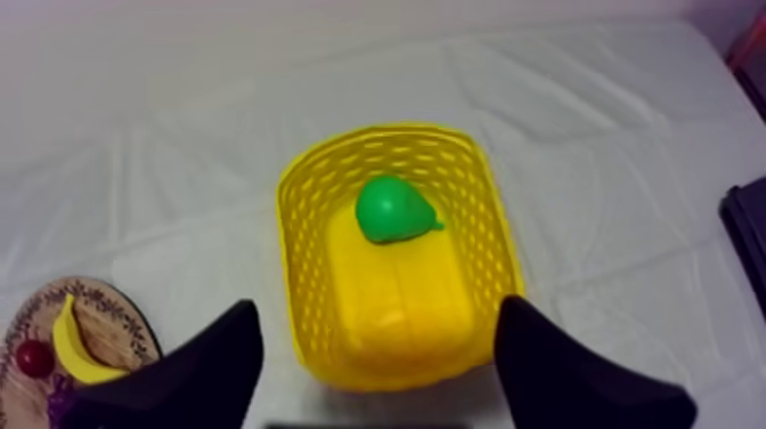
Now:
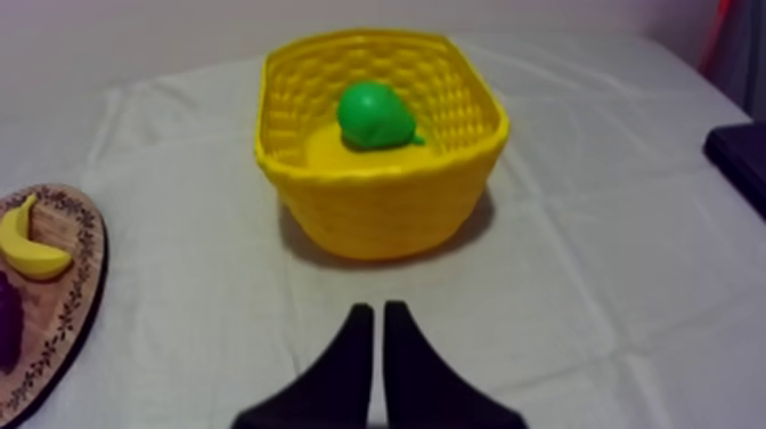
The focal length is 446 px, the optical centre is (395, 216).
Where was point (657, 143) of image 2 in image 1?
[674, 200]
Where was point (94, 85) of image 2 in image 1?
[88, 126]
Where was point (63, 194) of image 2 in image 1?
[100, 293]
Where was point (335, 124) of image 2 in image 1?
[354, 202]
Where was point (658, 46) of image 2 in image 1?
[693, 33]
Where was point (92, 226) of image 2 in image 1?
[142, 338]
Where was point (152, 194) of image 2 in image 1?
[187, 292]
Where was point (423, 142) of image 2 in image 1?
[442, 226]
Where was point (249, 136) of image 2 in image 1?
[267, 214]
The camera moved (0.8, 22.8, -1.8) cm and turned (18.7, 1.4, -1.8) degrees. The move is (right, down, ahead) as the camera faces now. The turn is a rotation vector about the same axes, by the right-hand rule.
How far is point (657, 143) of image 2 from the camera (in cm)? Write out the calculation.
Match in image 1: (674, 200)
Lens distortion: too large to triangulate
Estimated depth ≈ 46.2 cm
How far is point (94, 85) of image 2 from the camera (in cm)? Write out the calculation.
Match in image 1: (88, 126)
Lens distortion: too large to triangulate
Estimated depth ≈ 53.8 cm
